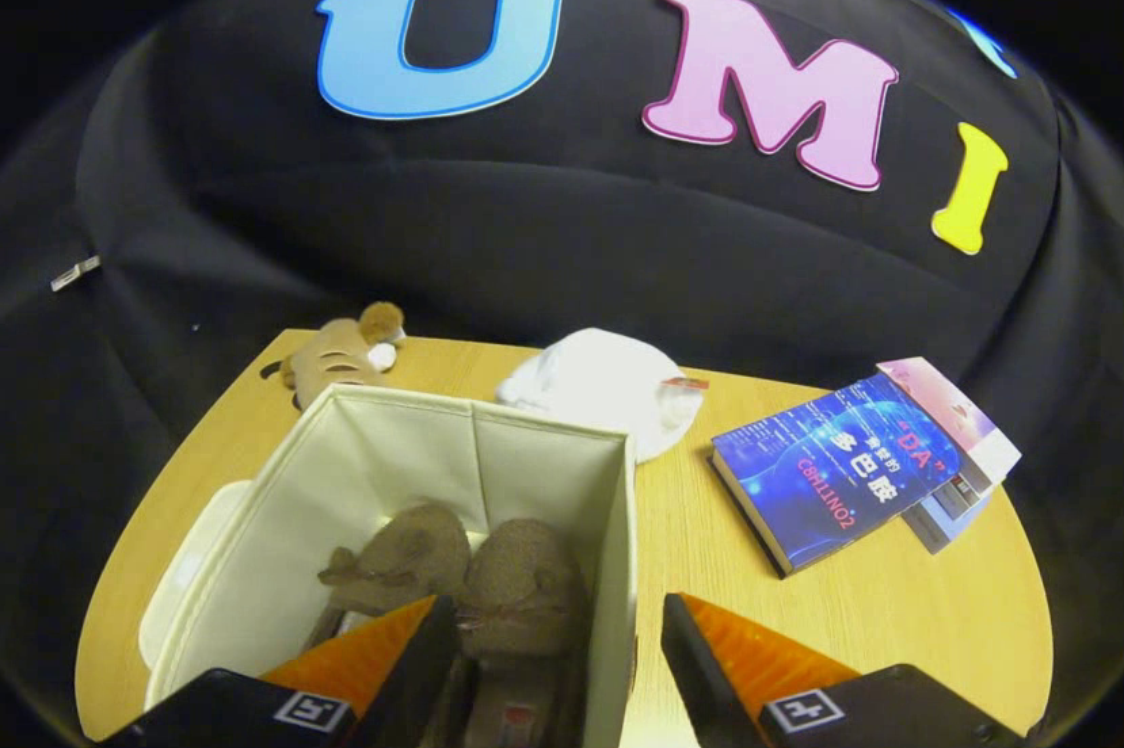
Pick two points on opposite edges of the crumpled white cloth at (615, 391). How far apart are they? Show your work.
True size: about 14.7 cm
Opposite edges: (535, 357), (691, 423)
Size in the image = sqrt((691 - 535)^2 + (423 - 357)^2) = 169 px
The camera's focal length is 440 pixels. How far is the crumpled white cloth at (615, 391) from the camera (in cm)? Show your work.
Distance = focal length * true size / size in the image = 440 * 14.7 / 169 = 38.3 cm
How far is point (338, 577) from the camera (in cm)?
24.6
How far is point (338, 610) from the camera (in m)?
0.241
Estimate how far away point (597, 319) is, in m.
0.602
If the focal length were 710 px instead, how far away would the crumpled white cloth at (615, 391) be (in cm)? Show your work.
Distance = focal length * true size / size in the image = 710 * 14.7 / 169 = 61.8 cm
